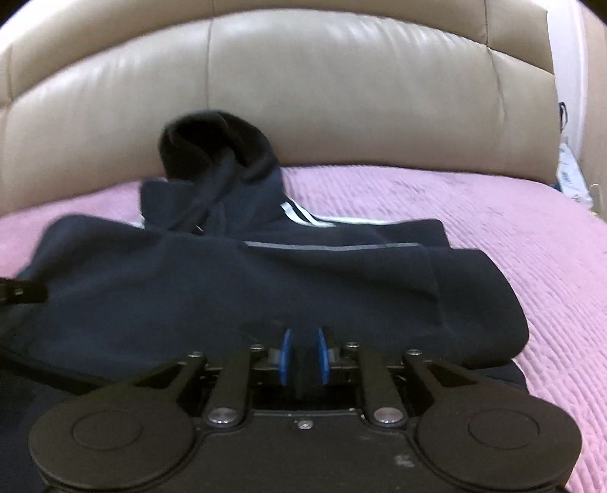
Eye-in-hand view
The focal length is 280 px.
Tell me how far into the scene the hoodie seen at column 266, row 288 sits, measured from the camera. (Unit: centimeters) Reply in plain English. Measured from the camera, the hoodie seen at column 266, row 288 is 15.7 centimetres away.
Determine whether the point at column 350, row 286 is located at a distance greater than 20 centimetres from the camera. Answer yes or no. No
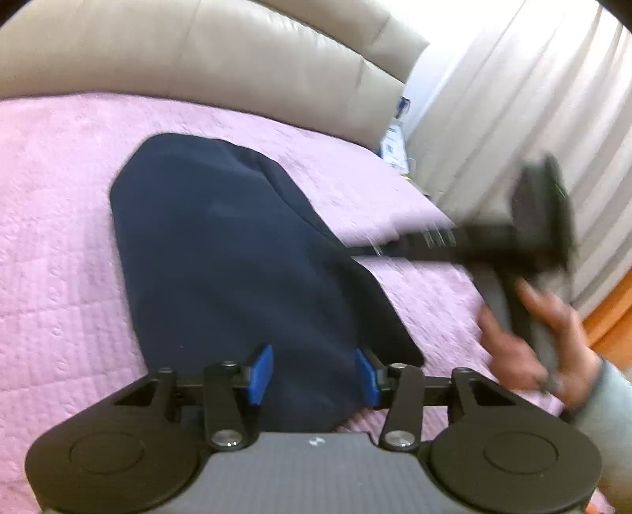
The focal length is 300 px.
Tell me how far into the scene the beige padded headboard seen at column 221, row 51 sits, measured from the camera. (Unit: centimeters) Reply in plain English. Measured from the camera, the beige padded headboard seen at column 221, row 51 is 58.8 centimetres away.
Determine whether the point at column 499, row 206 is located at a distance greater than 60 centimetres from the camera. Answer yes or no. Yes
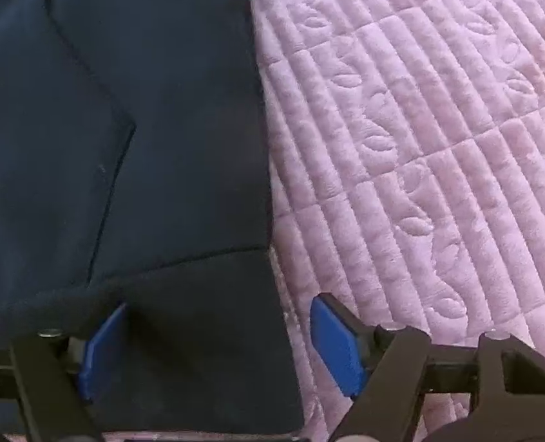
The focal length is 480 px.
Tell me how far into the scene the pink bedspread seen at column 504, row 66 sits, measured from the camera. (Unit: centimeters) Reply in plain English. Measured from the camera, the pink bedspread seen at column 504, row 66 is 16.5 centimetres away.
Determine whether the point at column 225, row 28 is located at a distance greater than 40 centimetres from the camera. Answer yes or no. No
